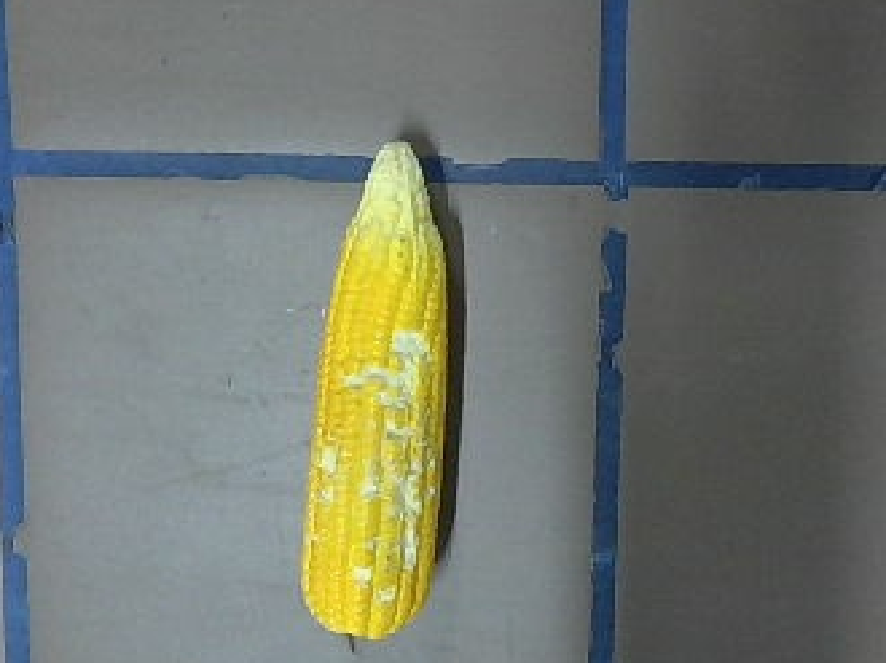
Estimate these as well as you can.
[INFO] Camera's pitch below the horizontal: 78°
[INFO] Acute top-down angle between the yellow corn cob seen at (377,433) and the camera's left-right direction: 87°
